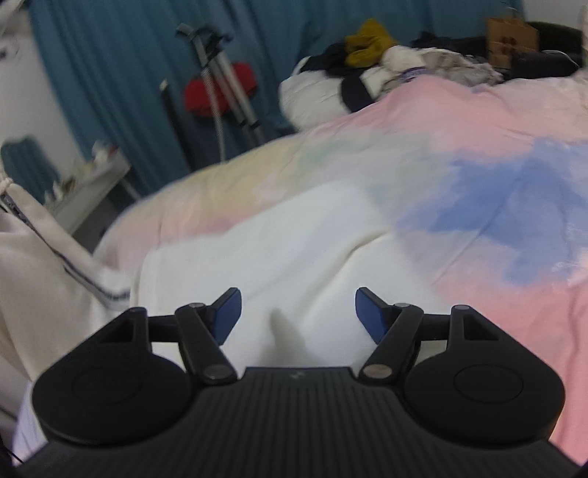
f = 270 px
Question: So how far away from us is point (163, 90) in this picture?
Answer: 95.6 cm

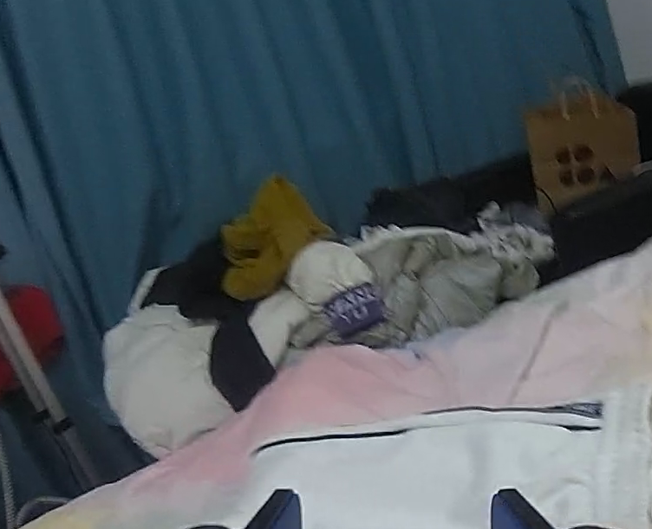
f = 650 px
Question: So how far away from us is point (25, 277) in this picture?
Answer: 156.3 cm

